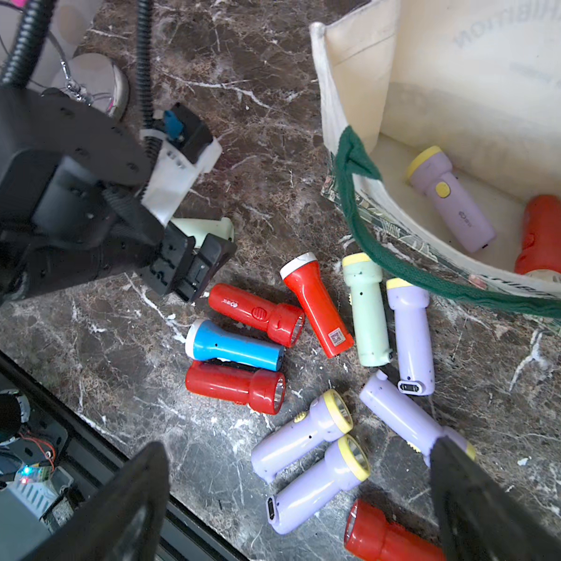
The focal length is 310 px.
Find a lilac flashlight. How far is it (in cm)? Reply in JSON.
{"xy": [341, 470], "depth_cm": 33.0}
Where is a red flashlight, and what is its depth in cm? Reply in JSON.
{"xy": [376, 540], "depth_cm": 31.4}
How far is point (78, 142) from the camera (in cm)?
16.4
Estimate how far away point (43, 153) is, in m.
0.147
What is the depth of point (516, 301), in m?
0.229
